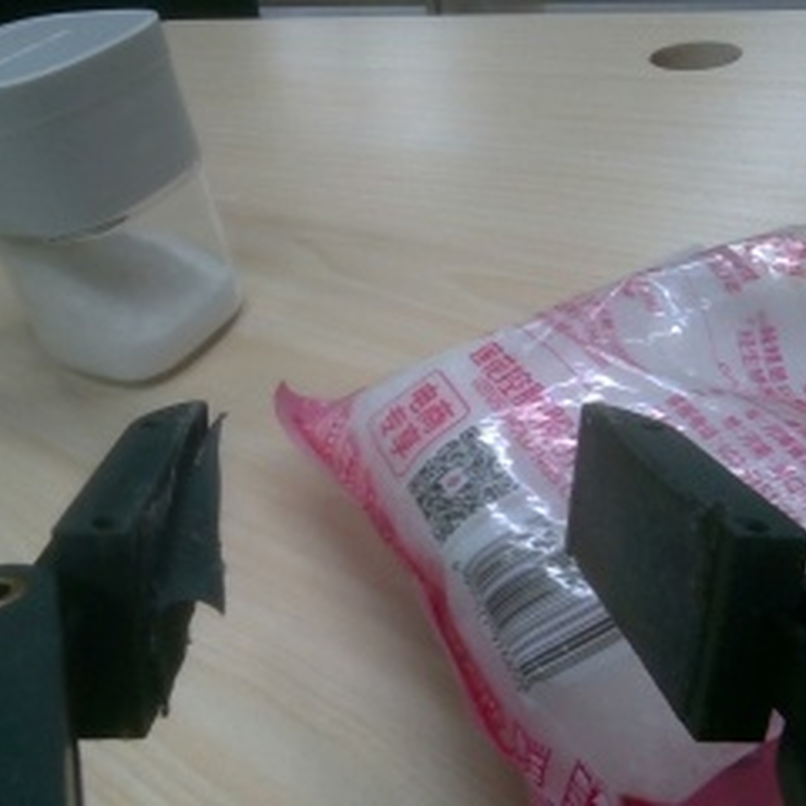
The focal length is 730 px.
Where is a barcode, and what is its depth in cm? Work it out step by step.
Location: (545, 616)
Edge pixels: (507, 538), (570, 664)
Span in the image = sqrt((570 - 507)**2 + (664 - 538)**2) = 141 px
True span ~ 2.6 cm
Depth = focal length * true span / span in the image = 730 * 2.6 / 141 = 13.5 cm
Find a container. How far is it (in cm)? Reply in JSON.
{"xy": [45, 99], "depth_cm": 21.7}
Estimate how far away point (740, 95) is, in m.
0.377
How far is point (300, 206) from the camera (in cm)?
37.2
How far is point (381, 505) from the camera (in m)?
0.182
